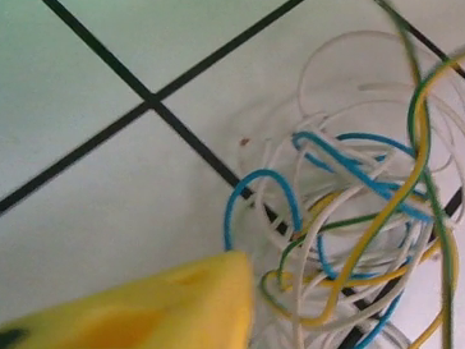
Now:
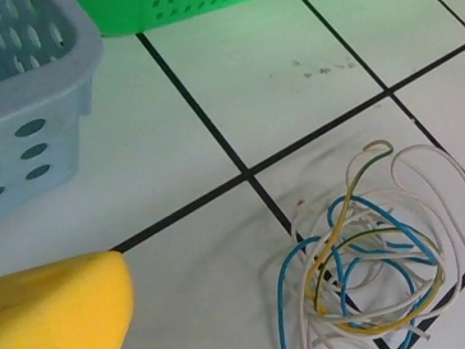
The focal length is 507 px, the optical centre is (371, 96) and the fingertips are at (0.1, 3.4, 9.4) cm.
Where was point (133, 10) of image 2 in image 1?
out of view
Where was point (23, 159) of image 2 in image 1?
out of view
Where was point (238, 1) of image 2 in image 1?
out of view
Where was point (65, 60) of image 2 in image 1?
out of view
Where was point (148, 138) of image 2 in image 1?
[3, 70]
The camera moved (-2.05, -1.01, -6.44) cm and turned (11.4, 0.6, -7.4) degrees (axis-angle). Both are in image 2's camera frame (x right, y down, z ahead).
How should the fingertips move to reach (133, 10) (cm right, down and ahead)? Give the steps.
Match in image 1: out of view, so can't triangulate
Estimated depth ≈ 22.5 cm
Right of the camera = (x − centre x) × depth ÷ focal length = (133 − 371) × 22.5 ÷ 507 = -10.6 cm
Down from the camera = (y − centre y) × depth ÷ focal length = (10 − 96) × 22.5 ÷ 507 = -3.8 cm
Offset = (right, down, depth) − fingertips = (-10.6, -3.8, 22.5) − (0.1, 3.4, 9.4) = (-10.7, -7.2, 13.1) cm
Between the fingers? no
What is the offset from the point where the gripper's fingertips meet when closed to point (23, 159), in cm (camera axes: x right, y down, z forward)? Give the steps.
Match in image 1: out of view, so can't triangulate
Estimated depth ≈ 16.0 cm
Right of the camera = (x − centre x) × depth ÷ focal length = (23 − 371) × 16.0 ÷ 507 = -11.0 cm
Down from the camera = (y − centre y) × depth ÷ focal length = (159 − 96) × 16.0 ÷ 507 = 2.0 cm
Offset = (right, down, depth) − fingertips = (-11.0, 2.0, 16.0) − (0.1, 3.4, 9.4) = (-11.1, -1.4, 6.6) cm
Between the fingers? no
